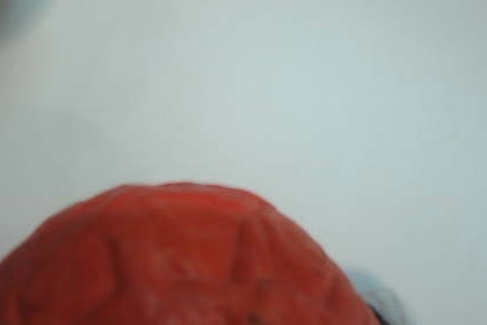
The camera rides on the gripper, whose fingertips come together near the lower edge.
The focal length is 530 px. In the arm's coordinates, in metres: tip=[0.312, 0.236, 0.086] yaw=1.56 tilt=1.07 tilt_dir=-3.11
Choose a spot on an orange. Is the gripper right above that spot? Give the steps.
Orange: pixel (161, 300)
Going straight down, the gripper lands at: (175, 316)
Gap right in the picture ≈ 0.002 m
Gap up in the picture ≈ -0.002 m
Picture right, in the arm's axes = (cos(yaw), sin(yaw)) = (cos(1.56), sin(1.56)) = (0.011, 1.000)
Picture up, in the arm's axes = (-sin(yaw), cos(yaw)) = (-1.000, 0.011)
Move = gap right · picture right + gap up · picture up = 0.002 · (0.011, 1.000) + (-0.002) · (-1.000, 0.011) = (0.002, 0.002) m
Target = tip + move = (0.312, 0.236) + (0.002, 0.002) = (0.314, 0.238) m
Distance to move = √(0.002² + 0.002²) = 0.003 m
Lined up (within 0.02 m)? 0.003 < 0.02, so yes
